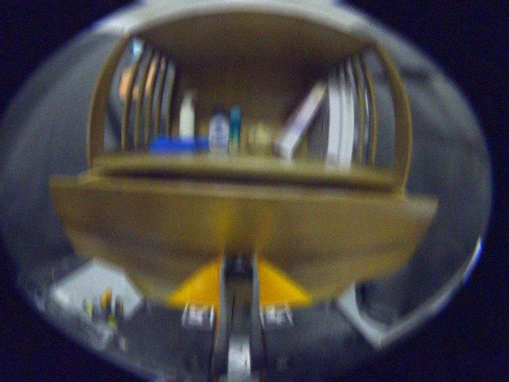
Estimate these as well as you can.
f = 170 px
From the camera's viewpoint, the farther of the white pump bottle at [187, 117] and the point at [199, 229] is the white pump bottle at [187, 117].
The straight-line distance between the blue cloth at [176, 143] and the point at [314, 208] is 14.8 inches.
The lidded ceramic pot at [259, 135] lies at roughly 17.7 inches from the camera.
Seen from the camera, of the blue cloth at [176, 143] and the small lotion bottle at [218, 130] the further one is the small lotion bottle.
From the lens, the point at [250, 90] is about 18.5 inches away.
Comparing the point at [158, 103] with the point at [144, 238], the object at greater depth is the point at [158, 103].
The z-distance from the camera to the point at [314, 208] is 5.2 inches.
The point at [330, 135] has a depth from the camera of 14.8 inches.
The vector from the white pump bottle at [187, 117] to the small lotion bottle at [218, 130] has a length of 4.0 inches.
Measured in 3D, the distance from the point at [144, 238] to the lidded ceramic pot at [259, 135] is 15.9 inches.
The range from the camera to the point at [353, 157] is 15.1 inches.
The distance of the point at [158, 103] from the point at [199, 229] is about 18.0 inches.
